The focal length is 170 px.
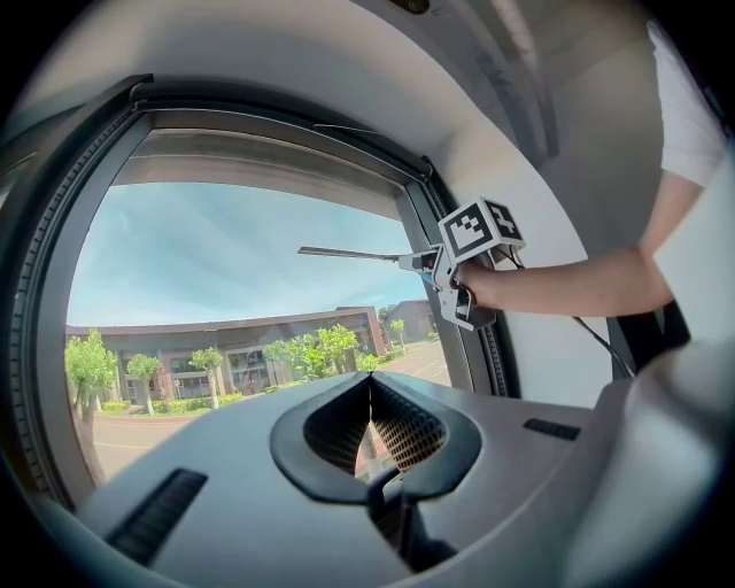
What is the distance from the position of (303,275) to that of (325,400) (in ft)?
1.133

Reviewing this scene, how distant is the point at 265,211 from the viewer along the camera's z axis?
356 mm

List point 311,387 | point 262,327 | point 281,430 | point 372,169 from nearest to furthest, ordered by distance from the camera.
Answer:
point 281,430 → point 311,387 → point 262,327 → point 372,169

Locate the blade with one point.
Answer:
(350,254)

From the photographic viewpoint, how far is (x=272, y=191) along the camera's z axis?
1.208 ft

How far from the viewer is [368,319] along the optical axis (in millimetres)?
438

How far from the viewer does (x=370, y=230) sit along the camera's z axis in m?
0.508

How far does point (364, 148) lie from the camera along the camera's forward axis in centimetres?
36.2

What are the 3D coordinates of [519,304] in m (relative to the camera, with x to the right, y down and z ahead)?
(0.200, 0.021, 0.185)

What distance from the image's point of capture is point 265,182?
14.06 inches

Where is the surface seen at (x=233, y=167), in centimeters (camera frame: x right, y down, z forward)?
(-32.3, -29.6, 30.5)

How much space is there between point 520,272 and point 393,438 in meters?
0.245

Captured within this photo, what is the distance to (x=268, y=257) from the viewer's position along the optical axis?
34.6 centimetres

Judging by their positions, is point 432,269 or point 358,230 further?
point 358,230

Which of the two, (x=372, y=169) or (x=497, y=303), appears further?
(x=372, y=169)

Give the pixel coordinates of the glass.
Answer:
(230,287)

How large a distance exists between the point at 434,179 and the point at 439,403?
25.79 inches

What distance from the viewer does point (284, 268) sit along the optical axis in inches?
14.22

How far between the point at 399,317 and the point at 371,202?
0.377 meters
